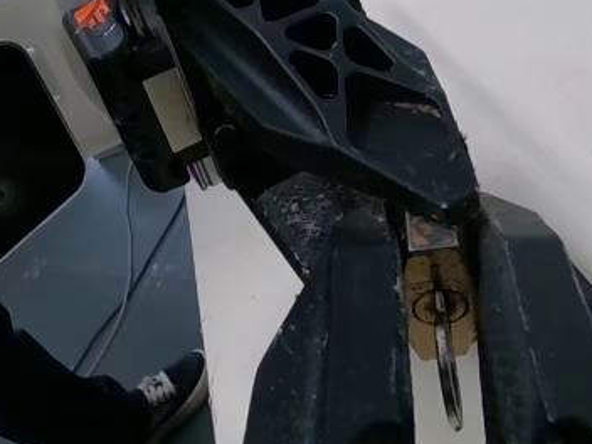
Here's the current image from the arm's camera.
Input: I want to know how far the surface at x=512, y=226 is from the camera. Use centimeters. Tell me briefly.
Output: Estimated at 7.7 cm.
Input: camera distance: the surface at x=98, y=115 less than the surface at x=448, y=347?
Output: No.
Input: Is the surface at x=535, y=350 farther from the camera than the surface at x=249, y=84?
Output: No.
